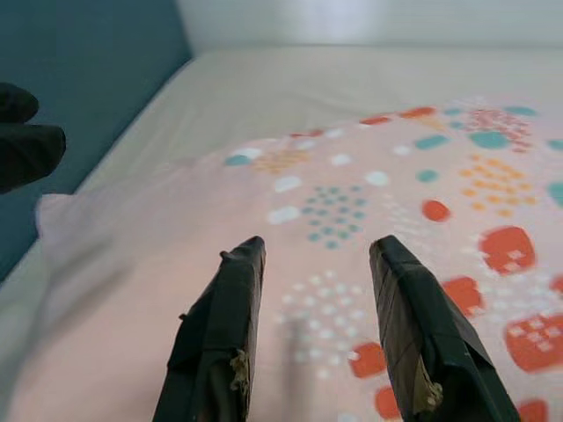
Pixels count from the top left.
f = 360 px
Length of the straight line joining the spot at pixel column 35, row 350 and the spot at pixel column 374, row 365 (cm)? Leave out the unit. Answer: 25.2
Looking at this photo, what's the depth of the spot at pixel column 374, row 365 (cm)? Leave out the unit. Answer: 22.7
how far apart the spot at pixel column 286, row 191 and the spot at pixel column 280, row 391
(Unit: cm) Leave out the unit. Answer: 15.3
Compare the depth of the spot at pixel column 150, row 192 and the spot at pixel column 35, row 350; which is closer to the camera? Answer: spot at pixel column 35, row 350
